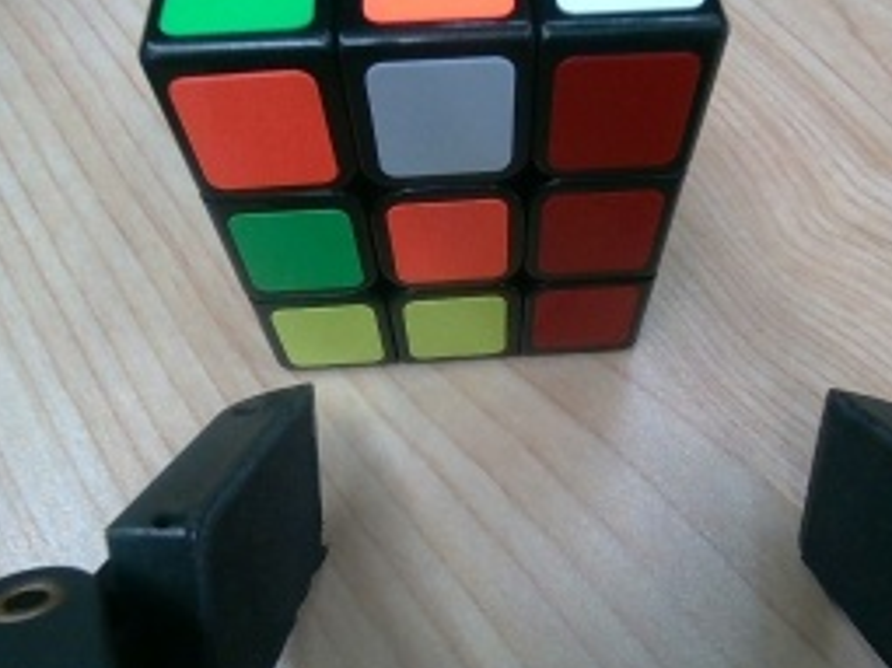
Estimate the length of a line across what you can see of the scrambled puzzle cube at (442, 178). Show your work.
Physical span ≈ 4.8 cm
Opposite edges: (197, 178), (680, 178)
Span in the image = 680 − 197 = 483 px
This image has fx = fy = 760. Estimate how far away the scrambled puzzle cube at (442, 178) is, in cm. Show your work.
Depth = focal length × physical span ÷ span in the image = 760 × 4.8 ÷ 483 = 7.6 cm
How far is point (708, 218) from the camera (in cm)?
13.3
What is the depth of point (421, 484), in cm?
10.9
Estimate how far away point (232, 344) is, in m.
0.12
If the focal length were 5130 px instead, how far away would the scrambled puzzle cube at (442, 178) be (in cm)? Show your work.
Depth = focal length × physical span ÷ span in the image = 5130 × 4.8 ÷ 483 = 51.0 cm
